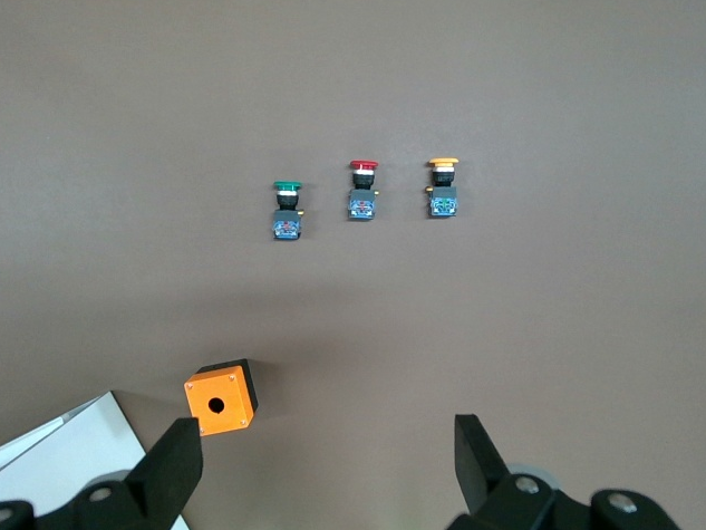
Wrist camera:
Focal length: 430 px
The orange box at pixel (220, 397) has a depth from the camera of 58.2 cm.
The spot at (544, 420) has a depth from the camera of 64.8 cm.
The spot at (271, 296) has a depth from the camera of 63.0 cm.
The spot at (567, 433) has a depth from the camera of 65.0 cm.
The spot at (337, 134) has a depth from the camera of 60.0 cm.
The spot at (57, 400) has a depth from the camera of 65.2 cm.
